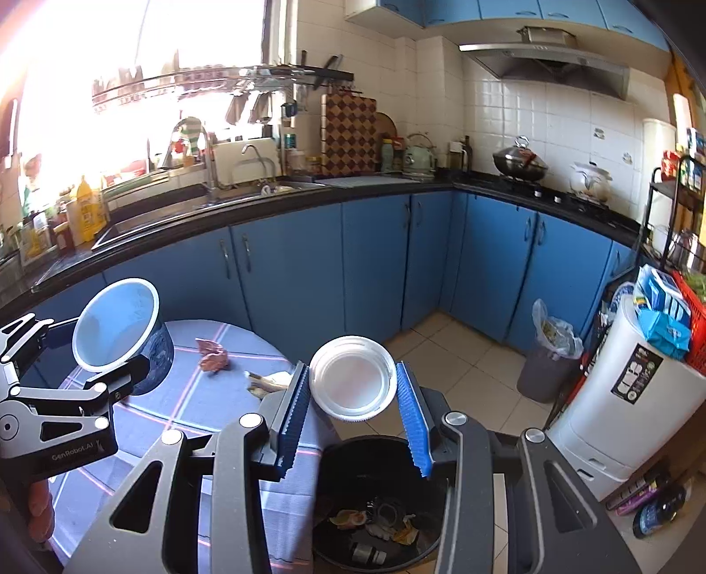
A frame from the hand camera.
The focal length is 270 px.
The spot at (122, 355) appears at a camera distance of 153 mm.
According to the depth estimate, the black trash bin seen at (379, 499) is 443 mm from the camera.
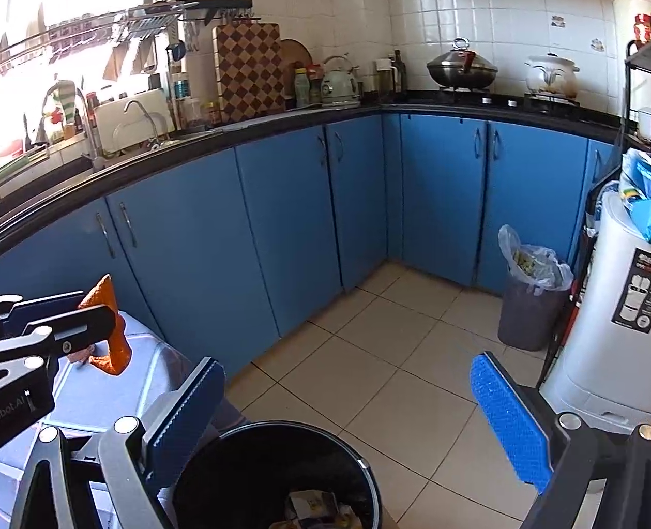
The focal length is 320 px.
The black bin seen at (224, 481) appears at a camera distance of 334 mm.
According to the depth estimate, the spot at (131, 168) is 614 mm from the camera.
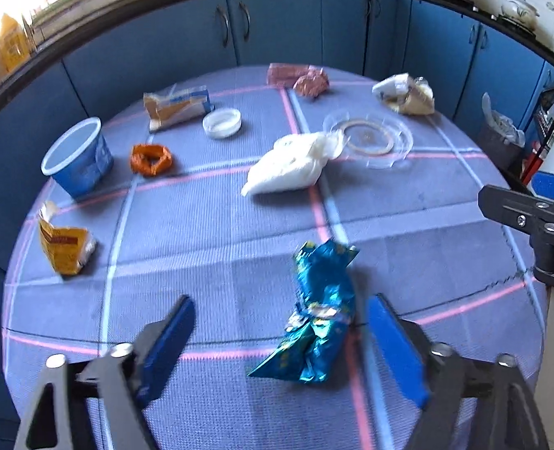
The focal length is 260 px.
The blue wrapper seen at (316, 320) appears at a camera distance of 116 mm.
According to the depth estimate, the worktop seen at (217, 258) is 169 mm from the camera.
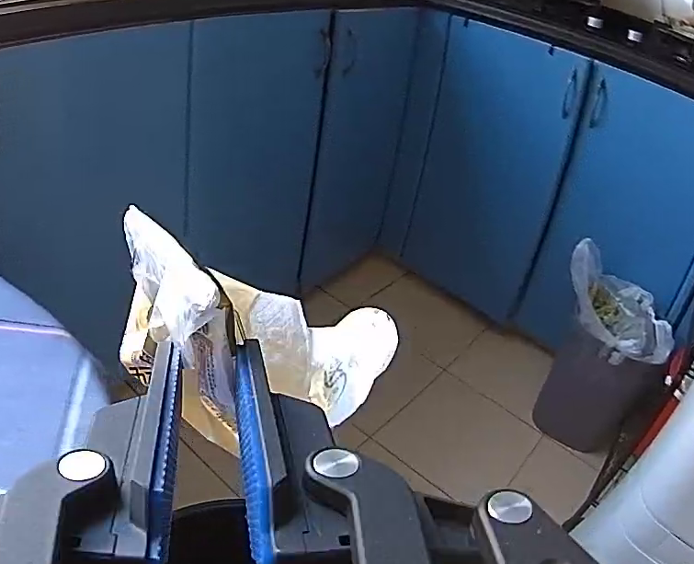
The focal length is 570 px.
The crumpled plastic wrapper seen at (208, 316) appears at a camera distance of 111 mm.
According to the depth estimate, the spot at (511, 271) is 1414 mm from the camera.
